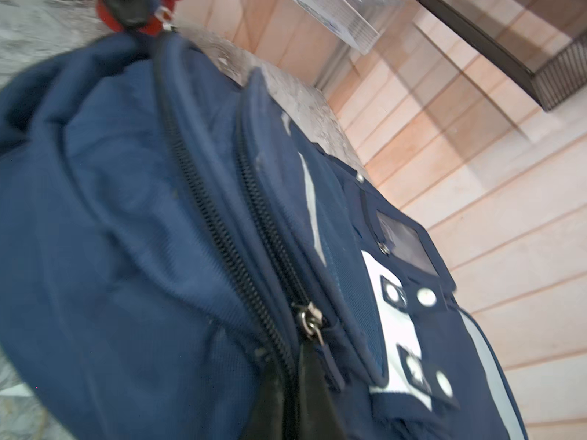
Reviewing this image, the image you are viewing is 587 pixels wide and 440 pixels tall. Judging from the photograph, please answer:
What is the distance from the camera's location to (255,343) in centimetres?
9.2

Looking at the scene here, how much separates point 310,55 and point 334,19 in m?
0.16

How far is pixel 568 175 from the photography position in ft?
1.15

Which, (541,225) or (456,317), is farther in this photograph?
(541,225)

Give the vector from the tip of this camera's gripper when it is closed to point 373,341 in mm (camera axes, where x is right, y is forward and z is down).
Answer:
(53, 63, 23)

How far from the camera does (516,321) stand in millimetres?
379

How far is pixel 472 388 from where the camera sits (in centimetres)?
21.1

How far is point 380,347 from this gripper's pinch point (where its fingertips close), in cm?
9.2

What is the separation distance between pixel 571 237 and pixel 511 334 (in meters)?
0.15

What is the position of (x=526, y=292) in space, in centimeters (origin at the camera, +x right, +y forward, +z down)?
(34.4, 37.3, 9.9)

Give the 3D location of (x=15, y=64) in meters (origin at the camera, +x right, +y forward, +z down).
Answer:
(-0.257, 0.220, -0.135)

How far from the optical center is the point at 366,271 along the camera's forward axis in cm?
19.7

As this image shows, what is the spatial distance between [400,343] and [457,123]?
43.4 cm

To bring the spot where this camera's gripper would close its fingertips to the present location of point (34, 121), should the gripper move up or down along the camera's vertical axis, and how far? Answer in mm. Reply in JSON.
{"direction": "up", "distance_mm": 92}

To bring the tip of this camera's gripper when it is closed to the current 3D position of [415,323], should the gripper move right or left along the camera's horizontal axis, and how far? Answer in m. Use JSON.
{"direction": "right", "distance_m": 0.109}

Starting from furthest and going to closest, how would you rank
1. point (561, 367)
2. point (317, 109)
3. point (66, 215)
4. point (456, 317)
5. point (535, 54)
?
point (317, 109)
point (535, 54)
point (561, 367)
point (456, 317)
point (66, 215)

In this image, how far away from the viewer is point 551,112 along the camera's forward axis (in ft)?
1.21

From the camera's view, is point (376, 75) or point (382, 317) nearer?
point (382, 317)

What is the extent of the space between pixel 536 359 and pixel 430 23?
1.942 ft

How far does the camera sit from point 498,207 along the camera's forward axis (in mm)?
404

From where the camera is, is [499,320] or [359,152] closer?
[499,320]

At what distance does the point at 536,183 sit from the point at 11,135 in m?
0.56

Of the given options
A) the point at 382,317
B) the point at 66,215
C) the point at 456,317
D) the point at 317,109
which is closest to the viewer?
the point at 66,215

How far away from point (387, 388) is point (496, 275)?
0.37 metres

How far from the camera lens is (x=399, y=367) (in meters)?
0.17

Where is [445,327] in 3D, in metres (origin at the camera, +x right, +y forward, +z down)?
(0.142, 0.235, 0.094)

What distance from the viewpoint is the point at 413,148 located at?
1.694 ft
